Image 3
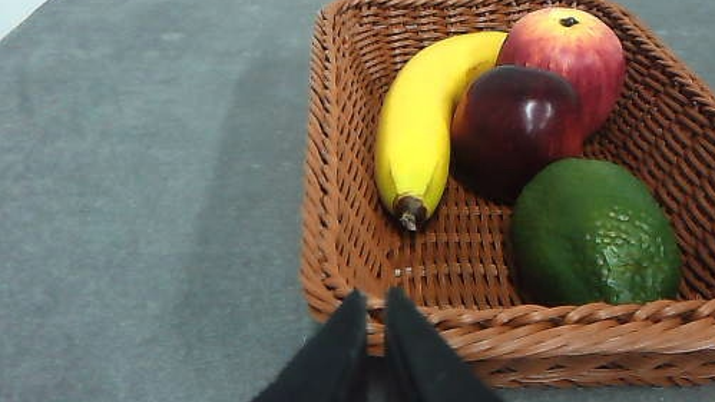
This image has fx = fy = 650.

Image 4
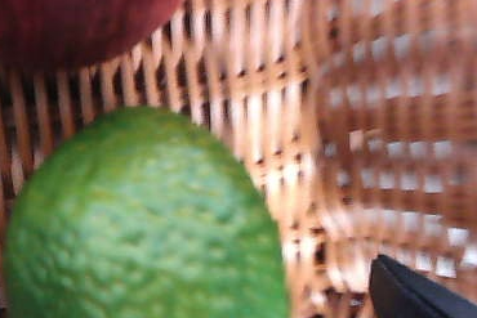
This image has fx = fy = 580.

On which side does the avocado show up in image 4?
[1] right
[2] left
[2]
